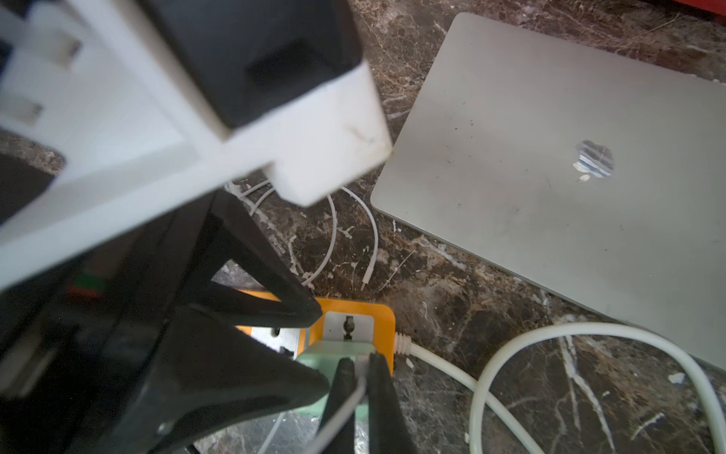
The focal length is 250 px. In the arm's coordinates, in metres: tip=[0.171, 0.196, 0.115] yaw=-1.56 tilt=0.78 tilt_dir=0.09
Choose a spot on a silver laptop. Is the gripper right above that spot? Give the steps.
Silver laptop: pixel (558, 161)
Spot straight below the gripper: (371, 346)
Offset right in the image ≈ 0.149 m
Offset up in the image ≈ 0.129 m
Image right, in the arm's axes = (cos(yaw), sin(yaw)) = (cos(-1.56), sin(-1.56)) = (0.011, -1.000)
Image up, in the arm's axes = (-sin(yaw), cos(yaw)) = (1.000, 0.011)
Move = offset right × image right + offset up × image up = 0.149 × (0.011, -1.000) + 0.129 × (1.000, 0.011) = (0.131, -0.148) m
Goal = tip + move = (0.171, 0.196) + (0.131, -0.148) = (0.302, 0.048) m
Distance to move = √(0.131² + (-0.148)²) = 0.198 m
Lined up (within 0.02 m)? 0.198 ≥ 0.02, so no
